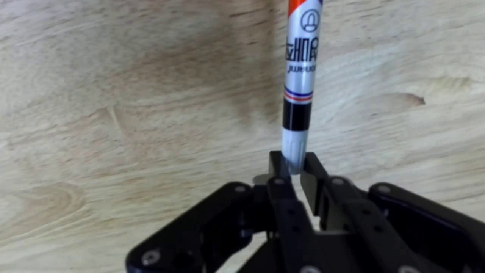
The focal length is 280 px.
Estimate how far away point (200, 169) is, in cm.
22.3
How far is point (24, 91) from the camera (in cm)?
19.0
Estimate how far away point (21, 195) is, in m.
0.23
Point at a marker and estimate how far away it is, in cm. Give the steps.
Pixel: (305, 52)
Edge pixels: (284, 85), (313, 87)
Size in pixels = sqrt((313 - 284)^2 + (87 - 85)^2) = 29 px
Physical size ≈ 1.4 cm
Depth = focal length * physical size / size in pixels = 280 * 1.4 / 29 = 13.5 cm
